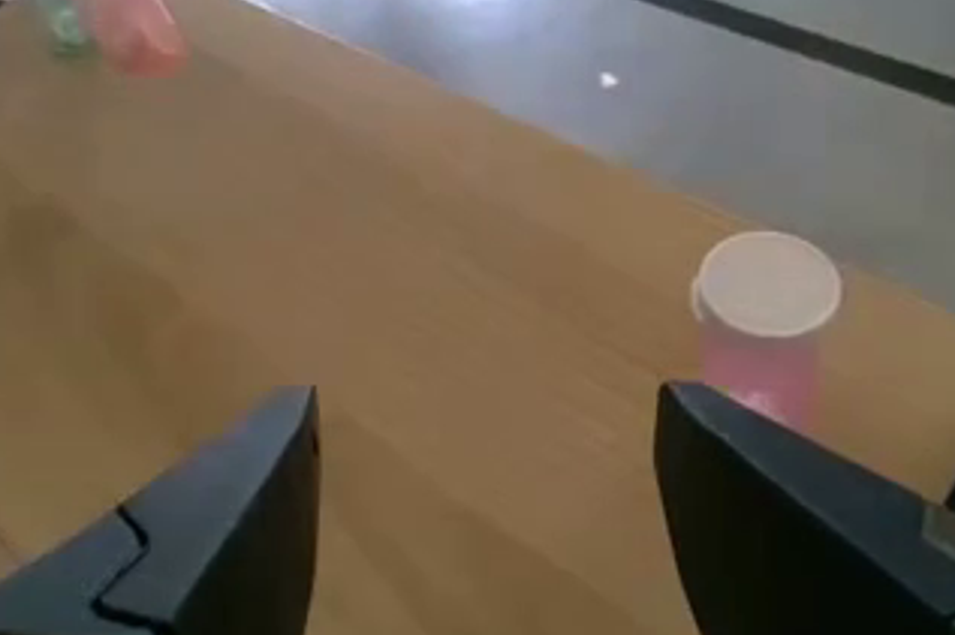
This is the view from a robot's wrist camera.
<question>Before I pick it up, is the white cap at (769,278) wider than 50mm?</question>
<answer>No</answer>
<question>How far into the scene is the white cap at (769,278), counting from the camera? No need to be exact.</question>
<answer>189mm</answer>
